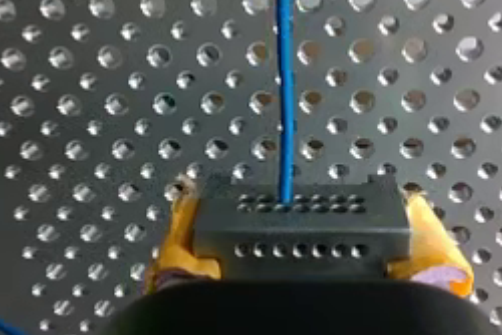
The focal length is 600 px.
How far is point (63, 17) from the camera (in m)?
0.237
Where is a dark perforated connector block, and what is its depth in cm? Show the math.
Pixel: (328, 235)
Edge pixels: (195, 227), (408, 227)
Size in the image = 408 - 195 = 213 px
Actual size ≈ 4.0 cm
Distance from the camera = focal length × actual size / size in the image = 600 × 4.0 / 213 = 11.3 cm
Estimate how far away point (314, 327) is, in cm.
7.9
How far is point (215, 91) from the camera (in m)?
0.242
